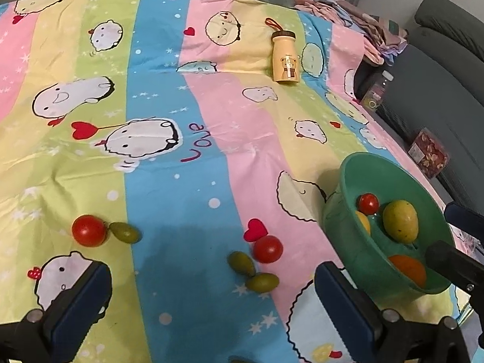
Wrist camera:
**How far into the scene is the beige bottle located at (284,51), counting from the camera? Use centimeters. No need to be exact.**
51 cm

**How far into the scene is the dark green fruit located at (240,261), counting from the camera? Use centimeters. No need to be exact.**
22 cm

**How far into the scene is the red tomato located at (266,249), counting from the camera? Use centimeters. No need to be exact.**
23 cm

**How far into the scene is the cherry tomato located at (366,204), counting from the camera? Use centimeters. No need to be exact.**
30 cm

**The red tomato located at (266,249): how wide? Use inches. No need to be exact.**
1 in

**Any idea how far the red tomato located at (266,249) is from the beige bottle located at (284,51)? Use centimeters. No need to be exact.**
51 cm

